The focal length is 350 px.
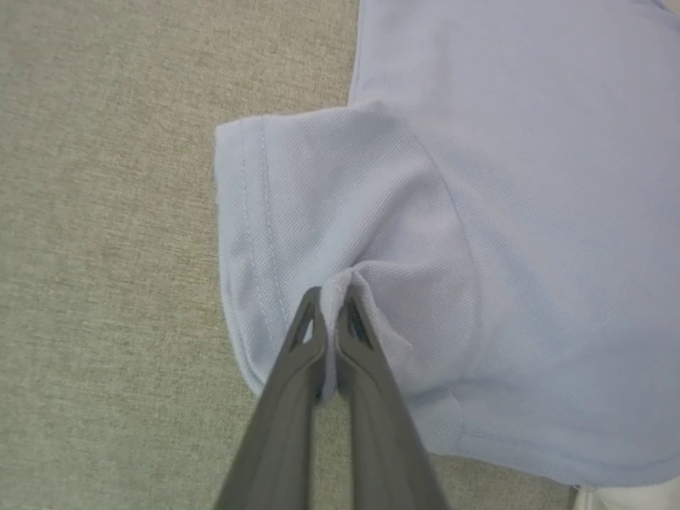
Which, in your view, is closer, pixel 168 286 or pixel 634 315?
pixel 168 286

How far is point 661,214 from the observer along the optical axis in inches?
6.69

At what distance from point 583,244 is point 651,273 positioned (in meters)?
0.040

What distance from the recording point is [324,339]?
0.261 ft

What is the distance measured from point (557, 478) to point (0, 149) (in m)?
0.251

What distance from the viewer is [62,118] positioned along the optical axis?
0.423ft

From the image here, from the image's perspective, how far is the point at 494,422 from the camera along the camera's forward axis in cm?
13.7

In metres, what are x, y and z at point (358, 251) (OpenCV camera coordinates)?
(0.006, -0.001, 0.123)

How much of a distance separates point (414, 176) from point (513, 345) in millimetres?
79

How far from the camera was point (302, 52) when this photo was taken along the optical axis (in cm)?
15.7

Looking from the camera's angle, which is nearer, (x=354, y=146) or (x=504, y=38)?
(x=354, y=146)

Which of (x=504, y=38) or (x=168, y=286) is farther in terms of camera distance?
(x=504, y=38)

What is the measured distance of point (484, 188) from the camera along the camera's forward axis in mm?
151

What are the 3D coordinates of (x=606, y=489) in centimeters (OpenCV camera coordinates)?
(11.2, 9.9, 14.3)

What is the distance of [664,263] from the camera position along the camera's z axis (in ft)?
0.537

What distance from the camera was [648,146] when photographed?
0.587 feet

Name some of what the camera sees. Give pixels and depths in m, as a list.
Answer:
- light blue knit polo shirt (566, 213): 0.157 m

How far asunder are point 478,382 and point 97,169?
0.547ft
